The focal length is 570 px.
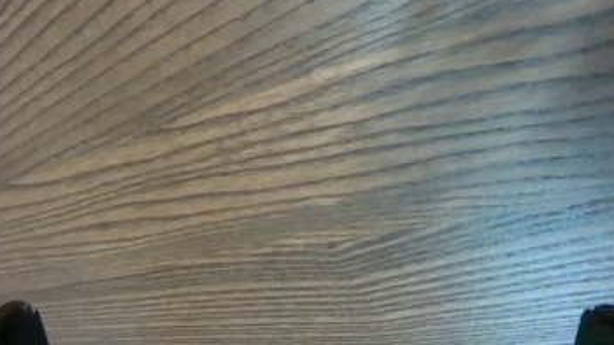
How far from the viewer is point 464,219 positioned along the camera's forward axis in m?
0.22

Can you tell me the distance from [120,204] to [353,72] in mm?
158

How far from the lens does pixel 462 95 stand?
196 millimetres

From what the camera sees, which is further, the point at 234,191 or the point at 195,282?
the point at 195,282

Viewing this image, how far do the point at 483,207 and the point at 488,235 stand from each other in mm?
12

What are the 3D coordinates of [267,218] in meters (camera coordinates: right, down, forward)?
(-0.018, 0.020, 0.262)

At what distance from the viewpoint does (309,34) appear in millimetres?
211

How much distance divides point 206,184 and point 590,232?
163 millimetres

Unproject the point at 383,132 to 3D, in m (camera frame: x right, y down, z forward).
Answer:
(0.029, -0.016, 0.216)

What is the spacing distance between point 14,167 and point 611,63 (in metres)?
0.31

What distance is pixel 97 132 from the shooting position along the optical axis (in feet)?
0.94

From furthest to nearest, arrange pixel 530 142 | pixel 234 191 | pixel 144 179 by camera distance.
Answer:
pixel 144 179 → pixel 234 191 → pixel 530 142

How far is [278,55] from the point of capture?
221 millimetres

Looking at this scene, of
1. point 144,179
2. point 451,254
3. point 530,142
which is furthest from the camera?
point 144,179

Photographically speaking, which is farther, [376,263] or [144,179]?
[144,179]

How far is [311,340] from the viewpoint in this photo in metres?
0.28

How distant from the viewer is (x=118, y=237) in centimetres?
31.6

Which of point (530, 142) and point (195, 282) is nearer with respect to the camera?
point (530, 142)

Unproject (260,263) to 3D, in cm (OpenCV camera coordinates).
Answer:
(-2.2, 4.3, 27.6)

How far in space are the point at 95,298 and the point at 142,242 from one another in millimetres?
72

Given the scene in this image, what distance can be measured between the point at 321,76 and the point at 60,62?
14.1 centimetres

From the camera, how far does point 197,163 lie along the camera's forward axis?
0.27 m

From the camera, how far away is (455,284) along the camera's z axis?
0.764 feet
